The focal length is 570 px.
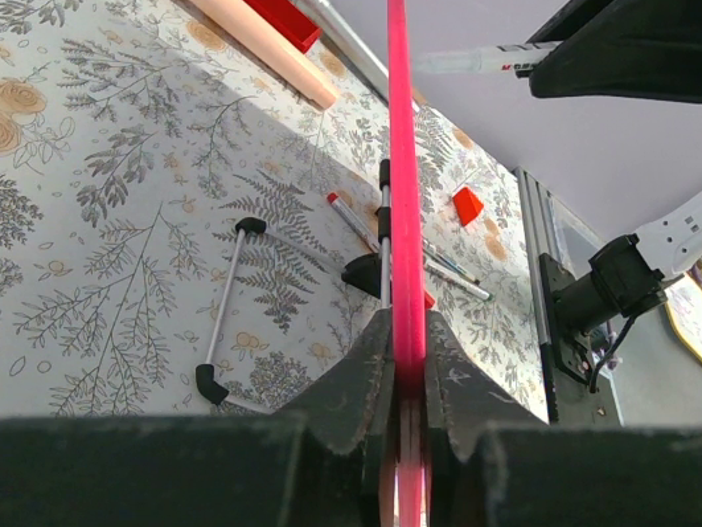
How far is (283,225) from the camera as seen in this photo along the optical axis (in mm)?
480

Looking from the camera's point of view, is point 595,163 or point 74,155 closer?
point 74,155

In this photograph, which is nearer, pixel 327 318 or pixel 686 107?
pixel 327 318

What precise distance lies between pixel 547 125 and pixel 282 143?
1.670 ft

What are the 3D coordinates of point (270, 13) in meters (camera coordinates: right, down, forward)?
(-0.086, -0.269, 0.620)

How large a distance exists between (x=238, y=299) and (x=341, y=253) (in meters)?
0.126

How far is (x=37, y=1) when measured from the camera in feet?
1.483

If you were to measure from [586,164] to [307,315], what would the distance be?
0.668m

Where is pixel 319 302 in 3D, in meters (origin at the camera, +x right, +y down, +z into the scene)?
(-0.024, 0.031, 0.455)

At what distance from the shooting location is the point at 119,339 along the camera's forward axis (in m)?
0.340

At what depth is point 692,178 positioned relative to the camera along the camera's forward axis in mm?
894

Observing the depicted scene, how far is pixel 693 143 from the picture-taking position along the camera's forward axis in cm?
85.2

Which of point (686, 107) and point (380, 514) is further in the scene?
point (686, 107)

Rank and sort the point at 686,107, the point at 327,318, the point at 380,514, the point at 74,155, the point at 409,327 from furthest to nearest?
1. the point at 686,107
2. the point at 327,318
3. the point at 74,155
4. the point at 409,327
5. the point at 380,514

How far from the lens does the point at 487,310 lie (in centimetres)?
60.7

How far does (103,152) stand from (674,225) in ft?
1.756

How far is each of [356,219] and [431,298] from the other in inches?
4.07

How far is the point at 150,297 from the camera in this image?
367mm

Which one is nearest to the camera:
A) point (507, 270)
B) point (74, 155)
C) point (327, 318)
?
point (74, 155)

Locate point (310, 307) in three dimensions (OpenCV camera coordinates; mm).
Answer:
(-30, 34, 445)

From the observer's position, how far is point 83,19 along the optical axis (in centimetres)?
47.3

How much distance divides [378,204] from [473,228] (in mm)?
166

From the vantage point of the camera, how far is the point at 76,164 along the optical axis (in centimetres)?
39.0
